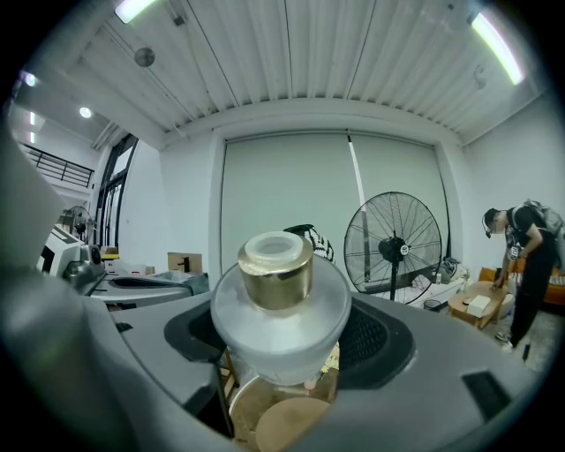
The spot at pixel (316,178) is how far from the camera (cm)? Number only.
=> 149
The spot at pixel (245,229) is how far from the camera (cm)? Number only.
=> 153
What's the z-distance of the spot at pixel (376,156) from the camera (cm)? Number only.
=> 144
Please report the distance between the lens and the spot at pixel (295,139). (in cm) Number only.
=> 157
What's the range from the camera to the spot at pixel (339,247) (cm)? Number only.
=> 140
